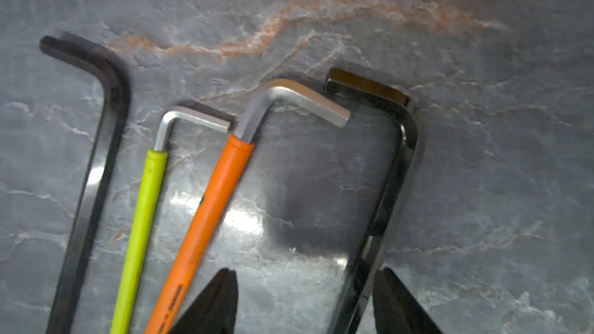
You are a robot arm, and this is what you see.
(1) To aim at the thick dark hex key at 345,84, where should the TCP go, across and up or down? A rough figure will do.
Solution: 2 cm to the right, then 6 cm up
(2) What is the depth gap between the gripper fingertips and the thick dark hex key at 345,84, along the approach direction only? A rough figure will do.
Solution: 4 cm
(3) Seen from my wrist camera, is the orange hex key at 281,89 above or below my line, and how far? A rough figure will do.
Solution: 6 cm up
(4) How far must the end effector move forward until its tips are level with the orange hex key at 281,89? A rough figure will do.
Solution: 4 cm
(5) How far across, left or right, is the orange hex key at 281,89 from the jaws? A rough figure will do.
Solution: 1 cm to the left
